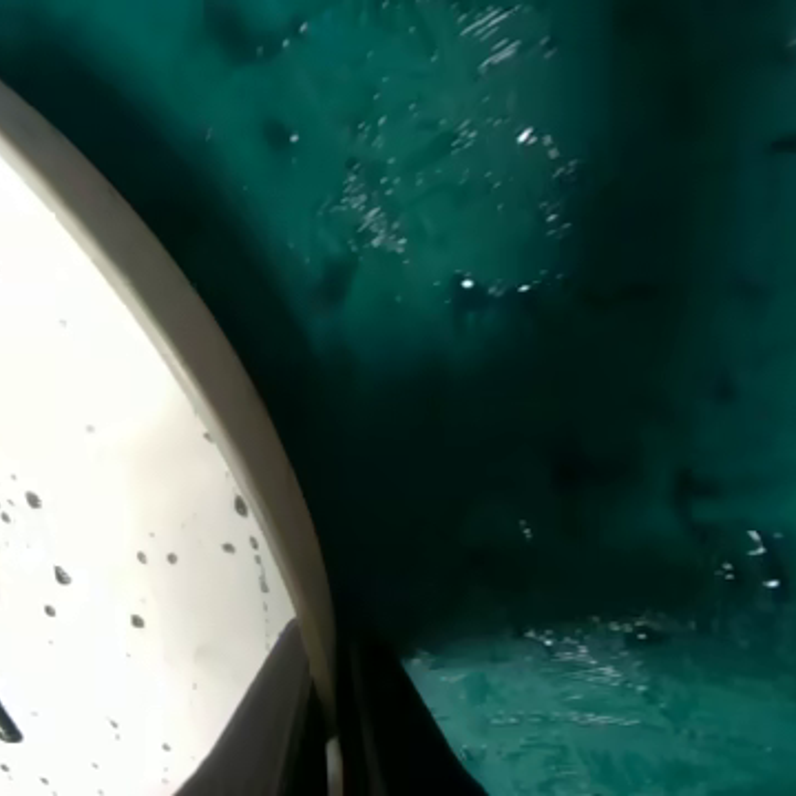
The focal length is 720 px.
> Would turning the camera left reduce the error in centring the white plate near (76,445)?
a) no b) yes
b) yes
> Suppose the white plate near (76,445) moved straight down the image without any sideways drift. Would it end up in the right half of the frame?
a) yes b) no
b) no
